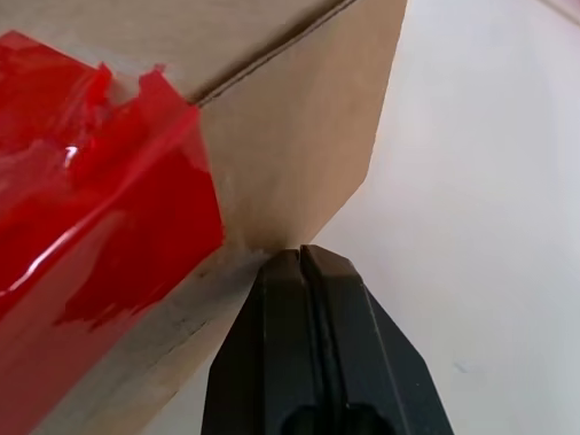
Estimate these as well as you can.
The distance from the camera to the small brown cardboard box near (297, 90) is 0.07 m.
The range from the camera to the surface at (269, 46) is 0.06 m.
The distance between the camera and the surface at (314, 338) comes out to 0.07 m.
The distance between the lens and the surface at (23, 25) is 0.07 m.
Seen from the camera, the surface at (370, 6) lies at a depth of 0.08 m.
